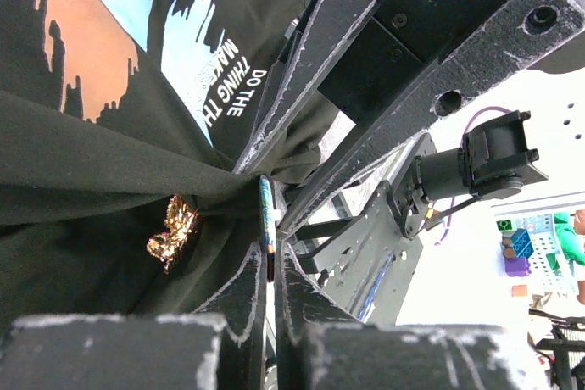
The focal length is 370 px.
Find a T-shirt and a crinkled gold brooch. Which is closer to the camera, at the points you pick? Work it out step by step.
T-shirt: pixel (37, 180), depth ≈ 12.0 cm
Crinkled gold brooch: pixel (164, 245), depth ≈ 18.8 cm
Comparison: 12.0 < 18.8
Answer: T-shirt
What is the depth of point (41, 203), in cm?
13.8
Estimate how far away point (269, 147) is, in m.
0.139
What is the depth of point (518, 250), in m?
0.794
